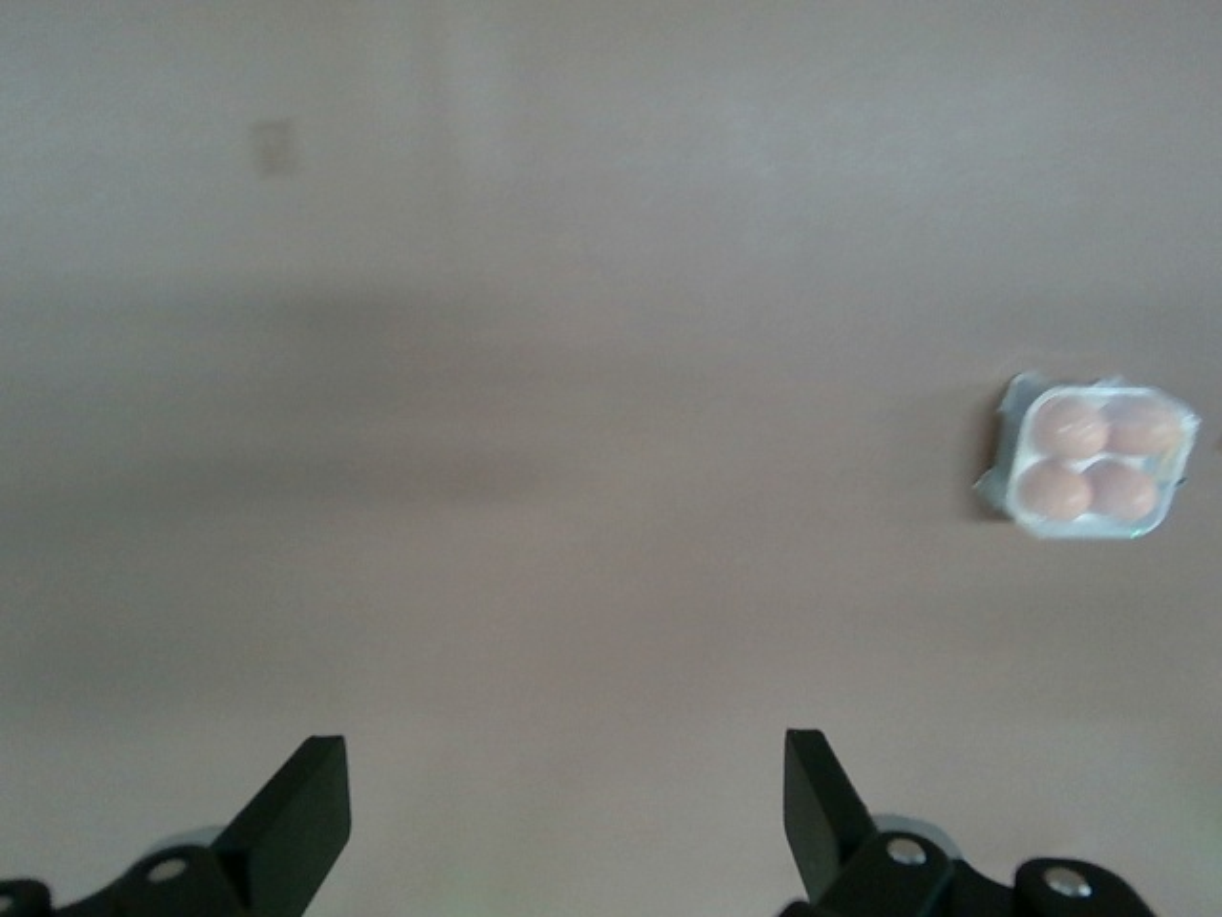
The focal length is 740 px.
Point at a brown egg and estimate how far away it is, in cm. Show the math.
Position in the image: (1066, 425)
Opposite edges: (1070, 396), (1070, 457)
Apparent span = 457 - 396 = 61 px
Physical span ≈ 4.0 cm
Distance = focal length * physical span / apparent span = 740 * 4.0 / 61 = 48.5 cm
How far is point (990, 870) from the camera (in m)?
0.67
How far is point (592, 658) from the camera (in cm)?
56.1
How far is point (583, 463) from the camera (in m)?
0.51
